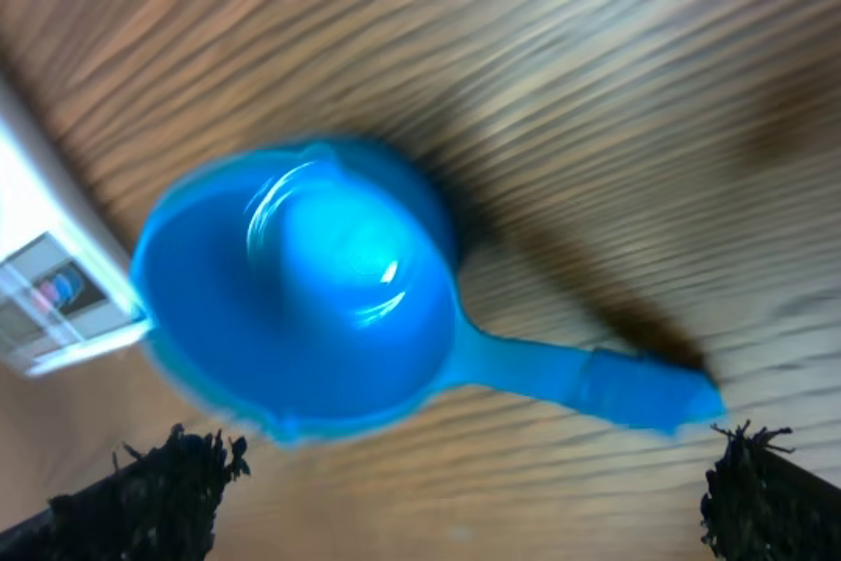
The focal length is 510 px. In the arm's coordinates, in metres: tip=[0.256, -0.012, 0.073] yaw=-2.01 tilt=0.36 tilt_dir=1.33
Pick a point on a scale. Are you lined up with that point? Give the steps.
Scale: pixel (63, 317)
Spot straight below the gripper: (567, 267)
Gap right in the picture: about -0.255 m
Gap up in the picture: about -0.067 m
Picture right, in the arm's axes = (cos(yaw), sin(yaw)) = (cos(-2.01), sin(-2.01)) = (-0.425, -0.905)
Picture up, in the arm's axes = (-sin(yaw), cos(yaw)) = (0.905, -0.425)
Move = gap right * picture right + gap up * picture up = -0.255 * (-0.425, -0.905) + (-0.067) * (0.905, -0.425) = (0.048, 0.259) m
Goal = tip + move = (0.256, -0.012) + (0.048, 0.259) = (0.304, 0.247) m
Distance to move = sqrt(0.048^2 + 0.259^2) = 0.263 m
Lined up (within 0.02 m)? 0.263 >= 0.02, so no
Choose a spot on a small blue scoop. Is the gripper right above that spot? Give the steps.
Small blue scoop: pixel (315, 334)
Spot straight below the gripper: (567, 267)
Gap right in the picture: about -0.081 m
Gap up in the picture: about -0.027 m
Picture right, in the arm's axes = (cos(yaw), sin(yaw)) = (cos(-2.01), sin(-2.01)) = (-0.425, -0.905)
Picture up, in the arm's axes = (-sin(yaw), cos(yaw)) = (0.905, -0.425)
Move = gap right * picture right + gap up * picture up = -0.081 * (-0.425, -0.905) + (-0.027) * (0.905, -0.425) = (0.010, 0.085) m
Goal = tip + move = (0.256, -0.012) + (0.010, 0.085) = (0.266, 0.073) m
Distance to move = sqrt(0.010^2 + 0.085^2) = 0.086 m
Lined up (within 0.02 m)? 0.086 >= 0.02, so no
